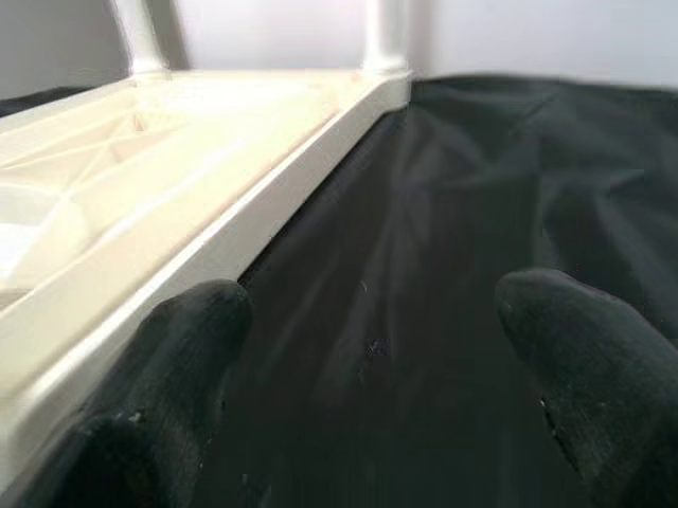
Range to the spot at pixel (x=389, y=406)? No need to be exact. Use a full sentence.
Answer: Along the camera's viewing axis, the spot at pixel (x=389, y=406) is 0.15 m out.
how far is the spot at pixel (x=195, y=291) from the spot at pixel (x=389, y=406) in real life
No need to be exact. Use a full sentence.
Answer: The distance of the spot at pixel (x=389, y=406) from the spot at pixel (x=195, y=291) is about 0.09 m.
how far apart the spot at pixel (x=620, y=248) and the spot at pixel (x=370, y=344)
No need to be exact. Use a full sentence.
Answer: Between the spot at pixel (x=620, y=248) and the spot at pixel (x=370, y=344), the distance is 0.14 m.
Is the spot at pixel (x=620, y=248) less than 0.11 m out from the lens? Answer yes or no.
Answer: No
